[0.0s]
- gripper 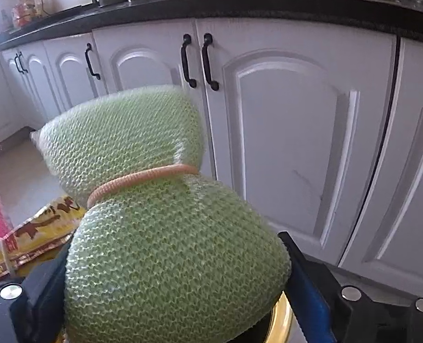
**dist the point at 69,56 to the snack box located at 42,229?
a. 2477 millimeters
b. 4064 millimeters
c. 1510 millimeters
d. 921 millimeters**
d

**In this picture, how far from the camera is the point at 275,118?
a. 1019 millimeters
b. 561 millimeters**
b

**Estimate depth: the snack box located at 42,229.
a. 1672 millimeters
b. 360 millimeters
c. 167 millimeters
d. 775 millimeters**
c

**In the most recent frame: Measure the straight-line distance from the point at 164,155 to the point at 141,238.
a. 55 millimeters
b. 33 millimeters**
b

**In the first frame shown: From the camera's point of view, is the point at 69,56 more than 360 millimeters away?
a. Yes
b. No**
a

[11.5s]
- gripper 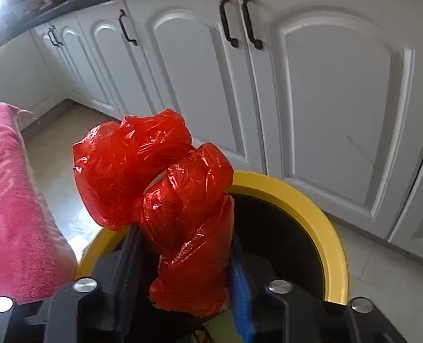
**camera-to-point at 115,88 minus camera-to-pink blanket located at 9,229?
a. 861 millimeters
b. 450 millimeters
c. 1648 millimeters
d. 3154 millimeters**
a

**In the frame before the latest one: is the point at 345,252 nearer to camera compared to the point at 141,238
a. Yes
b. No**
b

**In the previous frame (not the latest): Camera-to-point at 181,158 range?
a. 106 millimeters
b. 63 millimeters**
a

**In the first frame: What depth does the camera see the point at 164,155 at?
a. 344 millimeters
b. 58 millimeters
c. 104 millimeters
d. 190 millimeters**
c

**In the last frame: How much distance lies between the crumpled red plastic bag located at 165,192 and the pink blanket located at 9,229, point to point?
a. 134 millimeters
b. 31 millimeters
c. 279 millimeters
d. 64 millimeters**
c

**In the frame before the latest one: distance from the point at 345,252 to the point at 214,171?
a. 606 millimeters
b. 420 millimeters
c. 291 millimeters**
b

